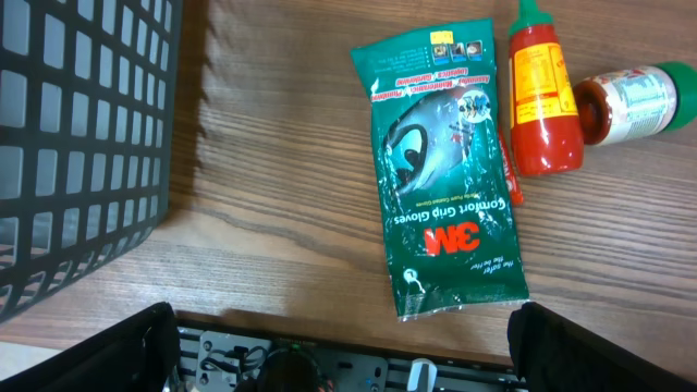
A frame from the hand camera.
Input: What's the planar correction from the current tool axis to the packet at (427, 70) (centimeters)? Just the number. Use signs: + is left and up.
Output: (-7.5, 3.2)
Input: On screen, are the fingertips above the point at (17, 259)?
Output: no
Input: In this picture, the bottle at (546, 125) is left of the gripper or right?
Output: right
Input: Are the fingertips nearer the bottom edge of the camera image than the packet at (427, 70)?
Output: yes
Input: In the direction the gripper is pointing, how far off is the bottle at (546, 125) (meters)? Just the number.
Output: 0.247
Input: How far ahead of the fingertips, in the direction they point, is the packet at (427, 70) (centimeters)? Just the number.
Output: 28.8
